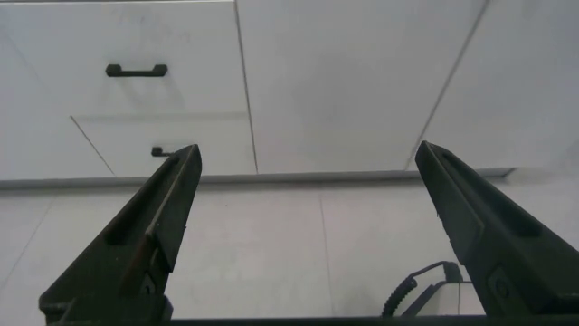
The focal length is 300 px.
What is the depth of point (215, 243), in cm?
77.0
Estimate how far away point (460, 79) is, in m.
0.591
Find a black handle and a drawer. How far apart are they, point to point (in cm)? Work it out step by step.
Black handle: at (113, 71), depth ≈ 50.8 cm
Drawer: at (73, 37), depth ≈ 47.7 cm
Difference across the image ≈ 6.6 cm
Depth difference = 50.8 − 47.7 = 3.1 cm
Straight-line distance = √(difference across the image² + depth difference²) = √(6.6² + 3.1²) = 7.3 cm
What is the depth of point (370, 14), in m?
0.479
